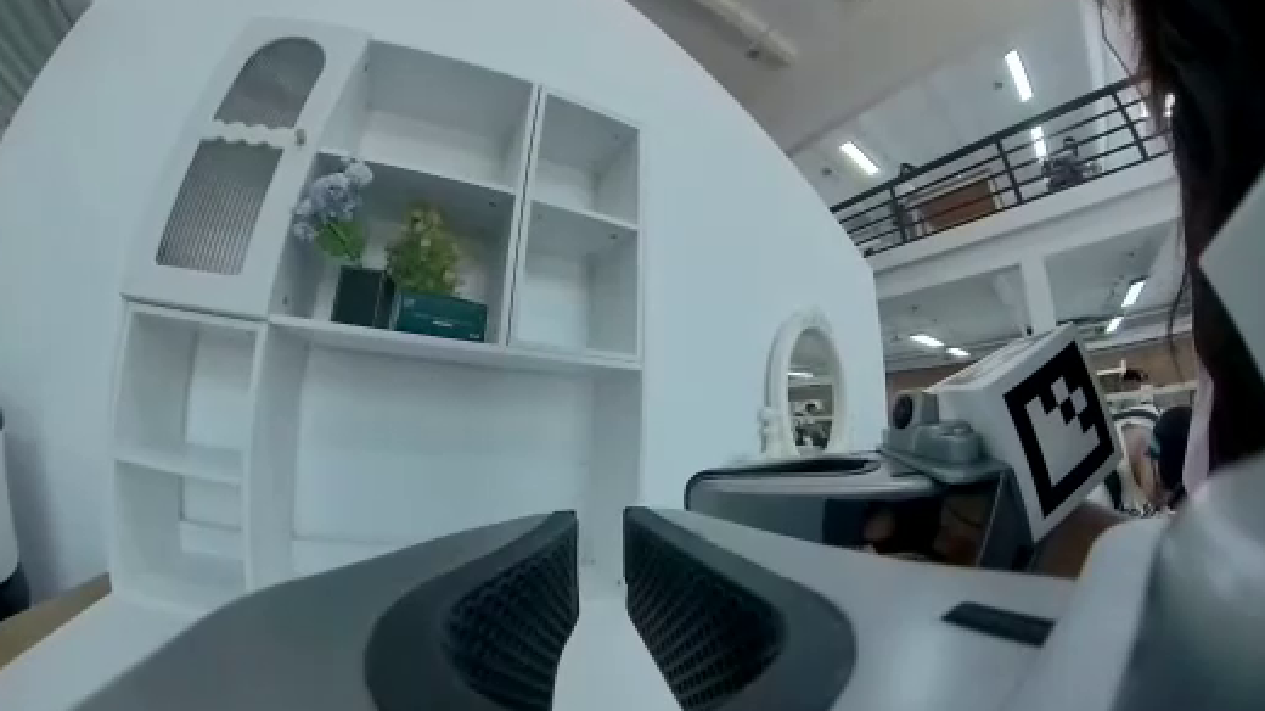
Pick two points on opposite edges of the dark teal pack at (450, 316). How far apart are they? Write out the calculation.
Physical size ≈ 15.8 cm
Edges: (397, 309), (486, 322)
Apparent size = √((486 − 397)² + (322 − 309)²) = 90 px
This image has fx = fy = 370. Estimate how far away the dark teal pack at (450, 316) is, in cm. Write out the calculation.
Depth = focal length × physical size / apparent size = 370 × 15.8 / 90 = 65.0 cm
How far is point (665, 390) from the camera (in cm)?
107.1
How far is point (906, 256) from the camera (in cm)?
316.9
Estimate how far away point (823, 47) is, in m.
3.73
